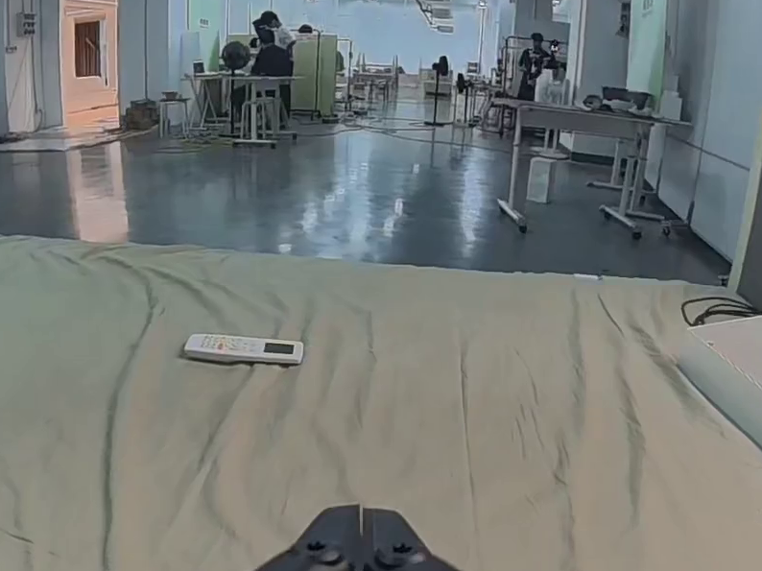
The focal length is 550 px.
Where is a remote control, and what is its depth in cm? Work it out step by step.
Position in the image: (212, 348)
Edge pixels: (184, 345), (302, 354)
Size in the image = sqrt((302 - 184)**2 + (354 - 345)**2) = 118 px
Real size ~ 16.0 cm
Distance from the camera = focal length * real size / size in the image = 550 * 16.0 / 118 = 74.6 cm
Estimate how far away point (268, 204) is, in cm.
351.3
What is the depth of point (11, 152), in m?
5.578
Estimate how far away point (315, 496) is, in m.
0.477
